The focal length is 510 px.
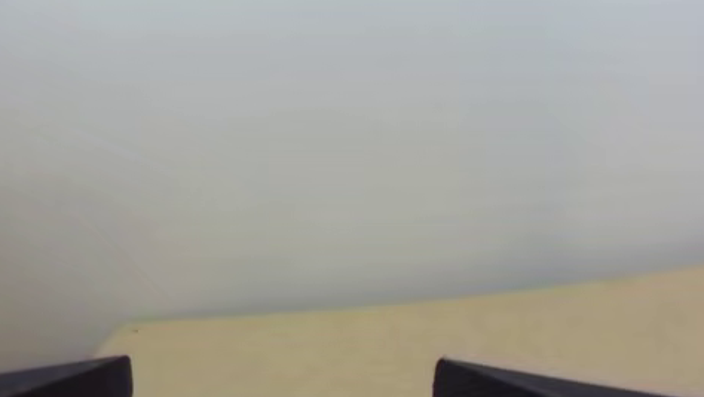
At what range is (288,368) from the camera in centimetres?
39.5

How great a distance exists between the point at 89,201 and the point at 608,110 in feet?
2.12

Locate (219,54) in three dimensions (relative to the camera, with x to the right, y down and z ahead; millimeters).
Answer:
(-142, -161, 538)

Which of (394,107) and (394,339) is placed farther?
(394,107)

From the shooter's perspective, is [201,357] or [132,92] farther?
[132,92]

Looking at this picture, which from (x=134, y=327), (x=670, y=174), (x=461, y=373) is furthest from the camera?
(x=670, y=174)

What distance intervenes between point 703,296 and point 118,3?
729 millimetres

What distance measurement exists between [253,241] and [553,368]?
0.35 meters

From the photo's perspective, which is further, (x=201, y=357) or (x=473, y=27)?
(x=473, y=27)

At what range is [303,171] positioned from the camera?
0.56 metres

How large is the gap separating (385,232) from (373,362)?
0.682ft

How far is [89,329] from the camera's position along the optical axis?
0.56 m

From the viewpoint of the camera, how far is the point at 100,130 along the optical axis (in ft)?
1.76

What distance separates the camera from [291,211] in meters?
0.57

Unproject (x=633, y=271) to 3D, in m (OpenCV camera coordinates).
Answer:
(0.344, 0.079, 0.551)

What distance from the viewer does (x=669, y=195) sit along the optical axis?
0.62m

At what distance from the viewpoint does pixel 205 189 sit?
0.56m

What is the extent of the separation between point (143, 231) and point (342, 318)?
0.835 feet

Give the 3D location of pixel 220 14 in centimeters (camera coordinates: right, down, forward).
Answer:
(-14.0, -20.7, 53.1)

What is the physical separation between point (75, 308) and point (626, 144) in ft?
2.40

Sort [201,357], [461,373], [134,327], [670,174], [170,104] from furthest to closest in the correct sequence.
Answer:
1. [670,174]
2. [170,104]
3. [134,327]
4. [201,357]
5. [461,373]

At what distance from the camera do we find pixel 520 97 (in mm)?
577

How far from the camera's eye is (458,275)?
0.60 m
